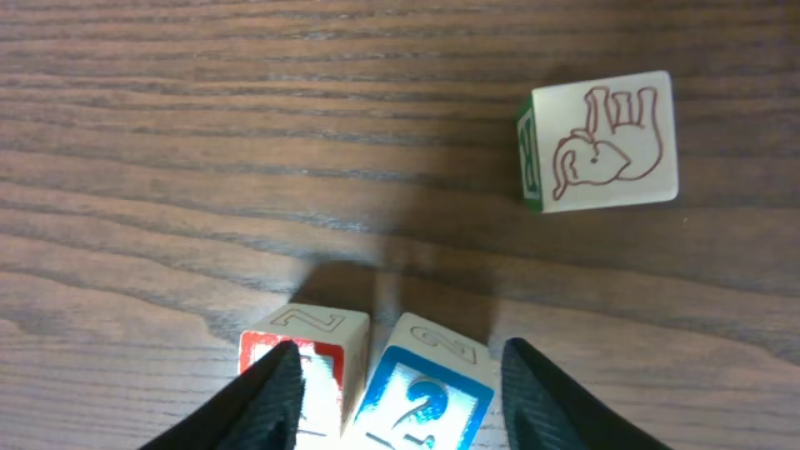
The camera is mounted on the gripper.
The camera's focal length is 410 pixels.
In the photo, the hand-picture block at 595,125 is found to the right of the gripper.
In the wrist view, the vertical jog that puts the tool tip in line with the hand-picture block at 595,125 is 0.053 metres up.
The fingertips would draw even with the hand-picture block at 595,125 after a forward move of 0.023 metres.
